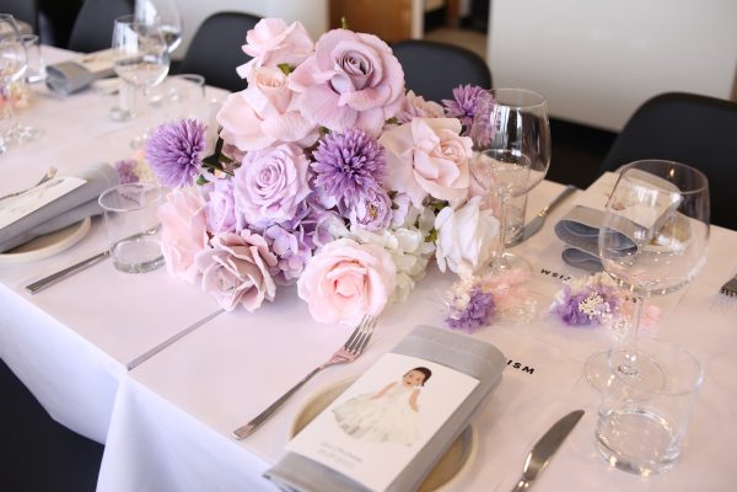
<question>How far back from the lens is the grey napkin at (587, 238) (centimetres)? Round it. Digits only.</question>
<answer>112</answer>
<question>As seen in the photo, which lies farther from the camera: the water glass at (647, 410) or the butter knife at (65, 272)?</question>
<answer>butter knife</answer>
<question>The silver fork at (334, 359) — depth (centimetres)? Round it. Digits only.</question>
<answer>98</answer>
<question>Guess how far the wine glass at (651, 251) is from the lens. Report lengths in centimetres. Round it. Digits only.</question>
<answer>93</answer>
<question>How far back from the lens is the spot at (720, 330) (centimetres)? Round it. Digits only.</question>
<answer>102</answer>
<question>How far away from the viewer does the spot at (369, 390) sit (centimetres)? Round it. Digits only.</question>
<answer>90</answer>
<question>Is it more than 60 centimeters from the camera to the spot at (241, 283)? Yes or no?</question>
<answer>yes</answer>
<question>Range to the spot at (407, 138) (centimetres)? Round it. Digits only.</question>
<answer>102</answer>
